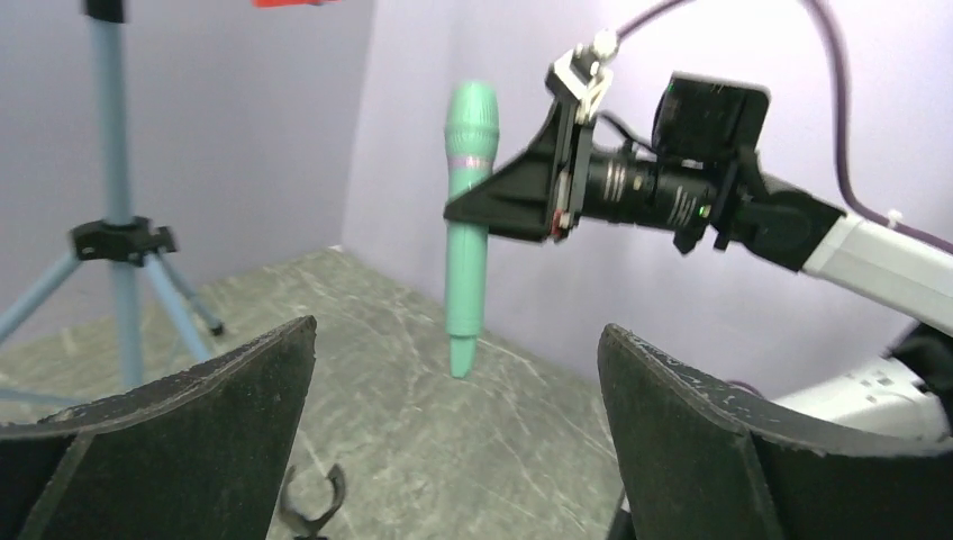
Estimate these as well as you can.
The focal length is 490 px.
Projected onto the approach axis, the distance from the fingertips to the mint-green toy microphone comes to 0.241 m.
